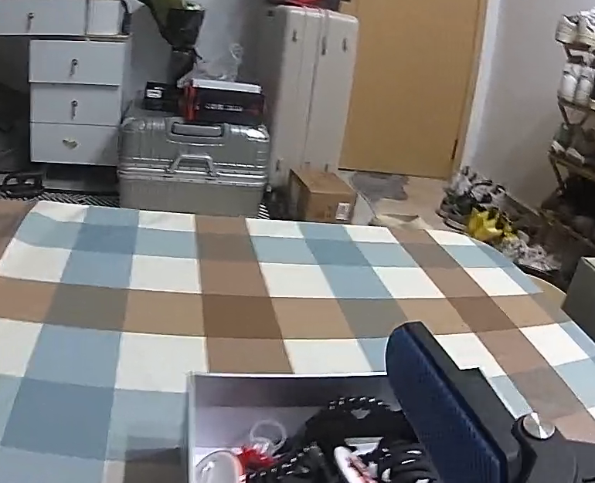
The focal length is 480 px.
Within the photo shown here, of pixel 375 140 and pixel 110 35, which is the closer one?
pixel 110 35

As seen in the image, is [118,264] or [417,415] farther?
[118,264]

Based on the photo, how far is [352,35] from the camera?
1606mm

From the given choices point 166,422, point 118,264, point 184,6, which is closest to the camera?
point 166,422

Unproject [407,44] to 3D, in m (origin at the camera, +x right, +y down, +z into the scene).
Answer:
(0.591, -0.955, 2.204)

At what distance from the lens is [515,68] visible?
2.146 meters

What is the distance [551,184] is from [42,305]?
2.155m

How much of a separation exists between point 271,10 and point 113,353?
1.667 meters

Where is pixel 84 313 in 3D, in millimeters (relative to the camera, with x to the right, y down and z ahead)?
(-170, 62, 358)

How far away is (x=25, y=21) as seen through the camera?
4.261 ft

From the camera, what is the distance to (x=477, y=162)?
250.7 cm

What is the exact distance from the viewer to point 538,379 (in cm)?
38.4

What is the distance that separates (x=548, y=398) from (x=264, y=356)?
0.837ft

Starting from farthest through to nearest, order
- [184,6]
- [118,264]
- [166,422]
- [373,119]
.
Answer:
1. [373,119]
2. [184,6]
3. [118,264]
4. [166,422]

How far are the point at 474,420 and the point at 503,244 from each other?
1.671m

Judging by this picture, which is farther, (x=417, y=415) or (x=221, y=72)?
(x=221, y=72)

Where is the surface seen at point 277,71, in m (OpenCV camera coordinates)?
(-0.059, -0.609, 1.641)

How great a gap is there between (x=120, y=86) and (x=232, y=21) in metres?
0.690

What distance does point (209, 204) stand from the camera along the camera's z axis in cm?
151.9

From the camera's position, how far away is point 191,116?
4.645 feet

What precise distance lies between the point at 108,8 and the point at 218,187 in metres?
0.753

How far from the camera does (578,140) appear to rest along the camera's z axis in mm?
1502

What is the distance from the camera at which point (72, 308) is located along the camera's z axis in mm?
358
